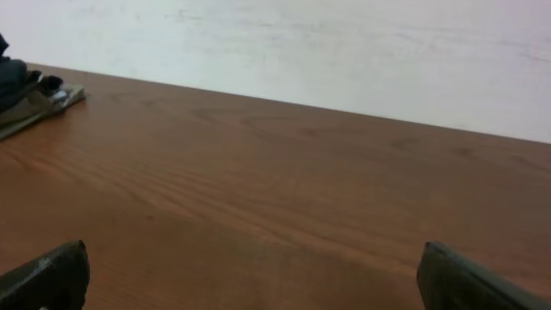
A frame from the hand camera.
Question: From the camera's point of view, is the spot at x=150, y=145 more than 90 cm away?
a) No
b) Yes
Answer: a

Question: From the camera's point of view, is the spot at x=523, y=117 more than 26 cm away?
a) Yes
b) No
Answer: a

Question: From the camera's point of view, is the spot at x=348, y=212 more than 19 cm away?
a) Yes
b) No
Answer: a

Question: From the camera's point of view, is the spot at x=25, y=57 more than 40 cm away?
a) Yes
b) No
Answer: a

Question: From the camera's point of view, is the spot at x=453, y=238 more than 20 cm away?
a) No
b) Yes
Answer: b

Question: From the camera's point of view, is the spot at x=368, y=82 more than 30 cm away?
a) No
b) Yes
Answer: b

